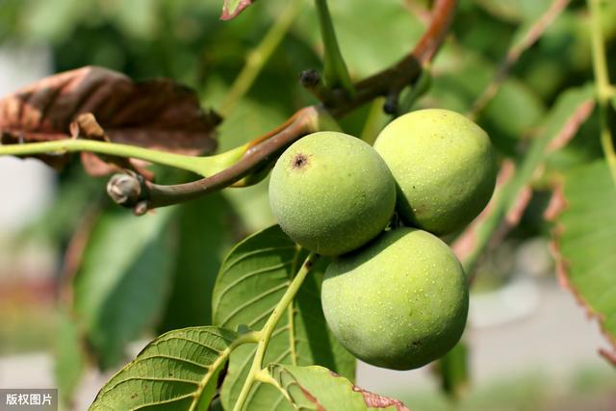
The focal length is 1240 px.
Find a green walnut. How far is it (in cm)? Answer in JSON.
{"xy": [397, 300], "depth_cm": 37.2}
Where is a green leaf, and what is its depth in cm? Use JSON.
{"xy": [526, 170], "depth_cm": 50.2}
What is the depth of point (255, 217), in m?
0.56
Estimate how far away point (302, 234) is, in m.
0.38
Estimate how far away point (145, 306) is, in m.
0.55
